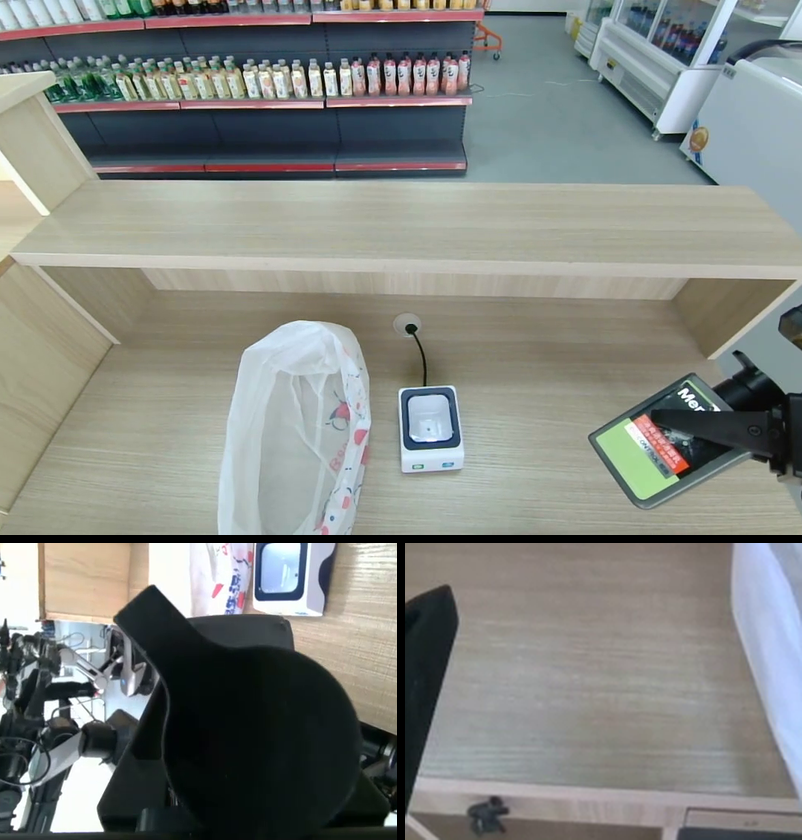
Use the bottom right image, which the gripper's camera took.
Input: Camera-to-point <726, 609> range? Use centimetres.
Output: 46.9
Input: distance point <544, 659> and point <698, 595>
Use centimetres.
Output: 12.9
Input: Point <488, 768> to point <791, 760>, how far? Use centimetres.
Output: 19.4
Input: If I'm looking through this camera, how far away is point <791, 760>? Use centimetres.
Output: 36.5
